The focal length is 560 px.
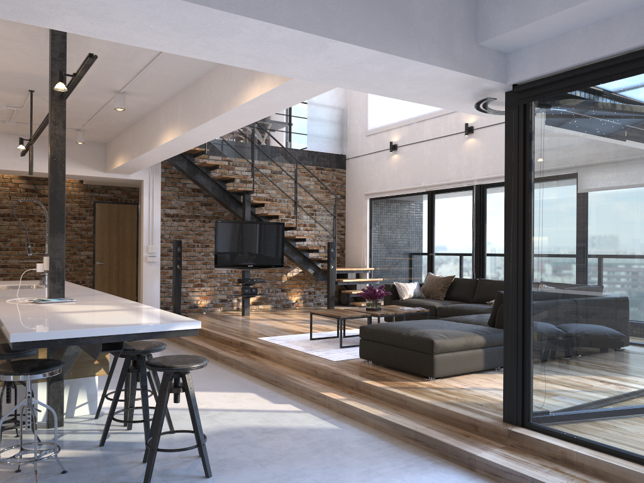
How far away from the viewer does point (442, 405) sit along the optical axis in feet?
12.6

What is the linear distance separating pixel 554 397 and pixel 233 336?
4.37m

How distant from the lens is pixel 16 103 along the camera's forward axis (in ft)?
20.3

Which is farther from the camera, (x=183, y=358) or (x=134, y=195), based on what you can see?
(x=134, y=195)

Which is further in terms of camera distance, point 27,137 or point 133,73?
point 27,137

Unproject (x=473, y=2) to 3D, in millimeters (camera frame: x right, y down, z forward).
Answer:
(859, -1401, 3152)

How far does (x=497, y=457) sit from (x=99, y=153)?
7.39m

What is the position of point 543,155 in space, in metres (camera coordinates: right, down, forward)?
(1.31, -0.56, 3.29)

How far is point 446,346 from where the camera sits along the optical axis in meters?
4.56

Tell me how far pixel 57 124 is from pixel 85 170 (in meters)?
4.78

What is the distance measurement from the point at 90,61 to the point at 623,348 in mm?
3276

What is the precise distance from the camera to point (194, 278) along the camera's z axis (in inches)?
366

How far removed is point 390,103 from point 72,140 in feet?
17.2

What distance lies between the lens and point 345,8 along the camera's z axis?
266 cm

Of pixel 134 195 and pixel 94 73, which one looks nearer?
pixel 94 73

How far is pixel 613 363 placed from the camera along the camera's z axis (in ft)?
9.61

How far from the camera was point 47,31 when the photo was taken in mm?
4122

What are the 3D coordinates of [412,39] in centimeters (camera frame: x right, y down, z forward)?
(47, -110, 290)

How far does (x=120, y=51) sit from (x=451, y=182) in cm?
548

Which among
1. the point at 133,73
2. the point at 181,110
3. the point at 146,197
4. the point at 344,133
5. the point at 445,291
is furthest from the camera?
the point at 344,133

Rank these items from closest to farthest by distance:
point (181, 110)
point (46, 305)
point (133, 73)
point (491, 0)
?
1. point (491, 0)
2. point (46, 305)
3. point (133, 73)
4. point (181, 110)

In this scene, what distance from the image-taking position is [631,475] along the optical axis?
8.91 feet

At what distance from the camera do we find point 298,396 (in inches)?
189
